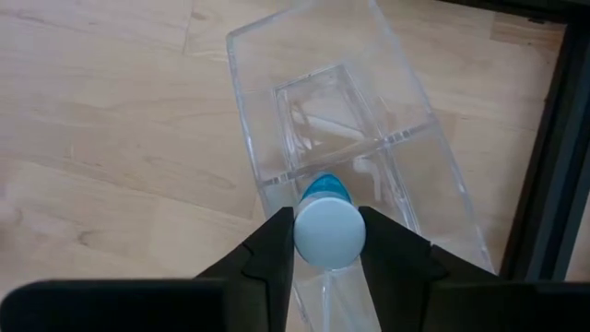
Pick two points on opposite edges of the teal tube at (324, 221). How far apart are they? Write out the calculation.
Real size ≈ 2.1 cm
Edges: (294, 221), (364, 221)
Apparent size = 364 - 294 = 70 px
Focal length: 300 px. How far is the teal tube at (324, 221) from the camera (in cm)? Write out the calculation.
Distance from the camera = focal length × real size / apparent size = 300 × 2.1 / 70 = 9.0 cm
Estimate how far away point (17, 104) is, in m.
0.187
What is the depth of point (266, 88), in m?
0.172
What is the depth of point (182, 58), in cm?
17.5
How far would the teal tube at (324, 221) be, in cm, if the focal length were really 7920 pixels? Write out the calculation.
Distance from the camera = focal length × real size / apparent size = 7920 × 2.1 / 70 = 237.6 cm
